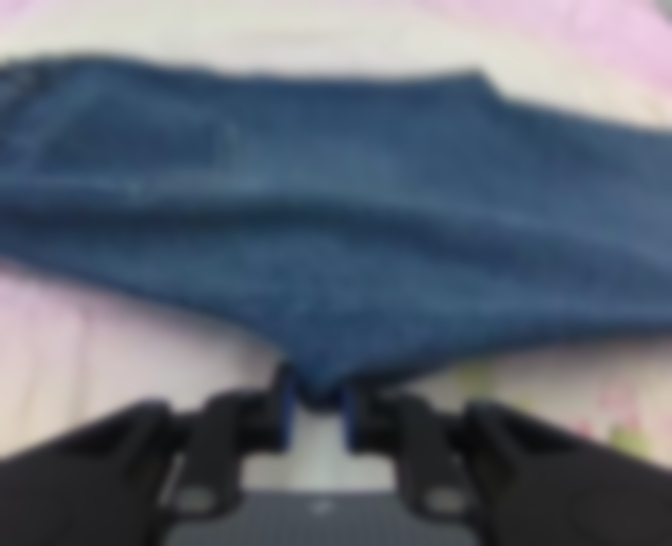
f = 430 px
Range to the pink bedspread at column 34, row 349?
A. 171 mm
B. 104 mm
A
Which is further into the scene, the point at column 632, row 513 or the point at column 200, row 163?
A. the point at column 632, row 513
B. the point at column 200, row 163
B
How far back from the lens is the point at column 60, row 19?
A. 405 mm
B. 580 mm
A
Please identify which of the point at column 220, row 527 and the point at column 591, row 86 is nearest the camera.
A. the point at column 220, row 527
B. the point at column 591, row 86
A
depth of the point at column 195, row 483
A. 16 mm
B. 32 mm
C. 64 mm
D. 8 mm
C
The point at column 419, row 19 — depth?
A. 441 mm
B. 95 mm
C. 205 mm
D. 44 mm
A
